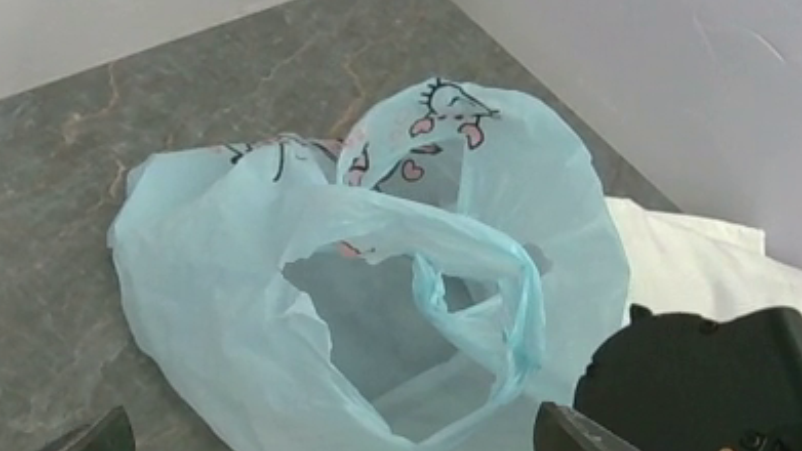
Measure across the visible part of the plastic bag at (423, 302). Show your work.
True size ≈ 28.8 cm
Edge pixels: (165, 373), (620, 249)
Apparent size = √((620 − 165)² + (373 − 249)²) = 472 px
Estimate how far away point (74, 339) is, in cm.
57.7
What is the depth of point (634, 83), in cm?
88.1
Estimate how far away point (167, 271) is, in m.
0.47
